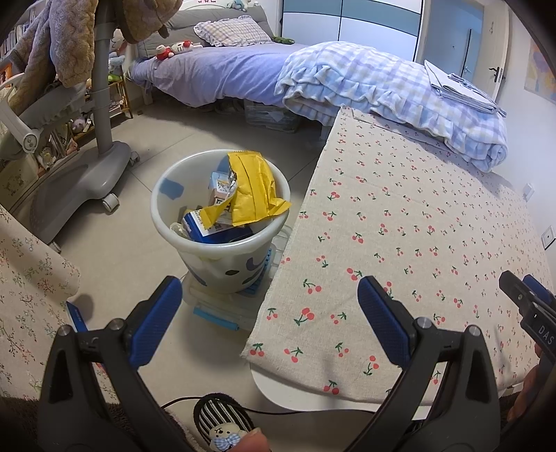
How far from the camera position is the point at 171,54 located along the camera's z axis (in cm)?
88.4

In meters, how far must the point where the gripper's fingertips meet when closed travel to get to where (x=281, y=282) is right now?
0.063

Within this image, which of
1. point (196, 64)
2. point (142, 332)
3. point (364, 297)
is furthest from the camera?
point (196, 64)

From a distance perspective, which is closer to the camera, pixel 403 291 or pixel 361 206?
pixel 403 291

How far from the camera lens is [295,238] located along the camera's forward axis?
221 mm

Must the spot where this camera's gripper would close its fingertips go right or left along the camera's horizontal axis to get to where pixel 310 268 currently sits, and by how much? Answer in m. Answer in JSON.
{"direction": "right", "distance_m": 0.039}

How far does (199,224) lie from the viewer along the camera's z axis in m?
0.272

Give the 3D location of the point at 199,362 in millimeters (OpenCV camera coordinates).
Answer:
(-155, 318, 376)

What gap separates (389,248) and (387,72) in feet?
1.622

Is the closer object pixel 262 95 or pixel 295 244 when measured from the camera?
pixel 295 244

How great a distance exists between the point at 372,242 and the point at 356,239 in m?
0.021

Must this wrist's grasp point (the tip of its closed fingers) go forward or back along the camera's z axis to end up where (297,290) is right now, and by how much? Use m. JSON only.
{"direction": "forward", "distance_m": 0.053}

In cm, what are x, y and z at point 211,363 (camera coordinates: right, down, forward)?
(-12.8, 31.7, 37.8)

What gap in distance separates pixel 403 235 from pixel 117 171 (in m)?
0.895

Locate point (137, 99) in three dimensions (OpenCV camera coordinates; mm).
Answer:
(-1075, -973, 1299)

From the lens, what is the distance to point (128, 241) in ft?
1.854

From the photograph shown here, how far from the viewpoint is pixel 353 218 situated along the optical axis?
0.798 ft

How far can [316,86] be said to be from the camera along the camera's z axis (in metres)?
0.504

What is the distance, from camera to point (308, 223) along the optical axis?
23.5cm

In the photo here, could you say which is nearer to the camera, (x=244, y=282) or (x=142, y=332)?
(x=142, y=332)

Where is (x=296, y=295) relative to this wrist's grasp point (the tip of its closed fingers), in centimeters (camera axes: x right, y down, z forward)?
(2.4, 3.3, 5.0)

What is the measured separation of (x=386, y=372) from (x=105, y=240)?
0.779 metres

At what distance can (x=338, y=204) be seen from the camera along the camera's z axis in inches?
10.09

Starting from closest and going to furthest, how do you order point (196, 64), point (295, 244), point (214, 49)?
point (295, 244)
point (196, 64)
point (214, 49)

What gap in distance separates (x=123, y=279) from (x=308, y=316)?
1.812ft

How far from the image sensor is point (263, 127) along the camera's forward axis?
1.029m

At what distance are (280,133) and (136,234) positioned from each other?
0.792 metres
